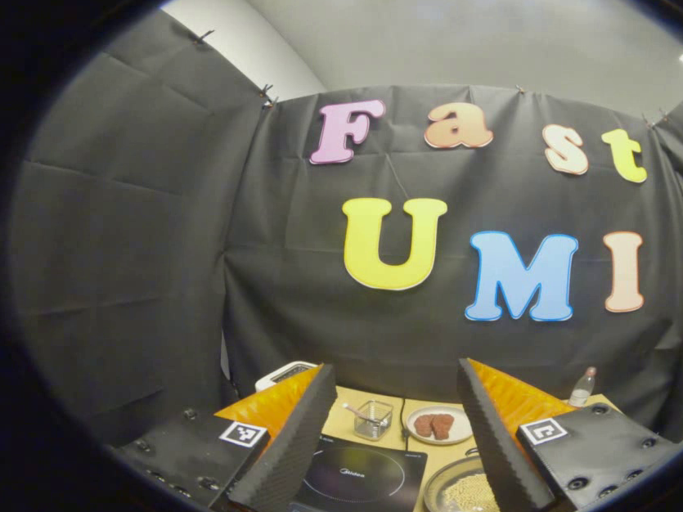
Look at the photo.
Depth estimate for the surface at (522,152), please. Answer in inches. About 28.0 inches.
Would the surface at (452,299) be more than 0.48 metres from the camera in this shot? Yep.
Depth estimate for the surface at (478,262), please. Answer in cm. About 71.3 centimetres.
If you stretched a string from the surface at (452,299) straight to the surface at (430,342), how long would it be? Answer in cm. About 16.9 centimetres.
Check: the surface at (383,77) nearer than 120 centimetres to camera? Nope.
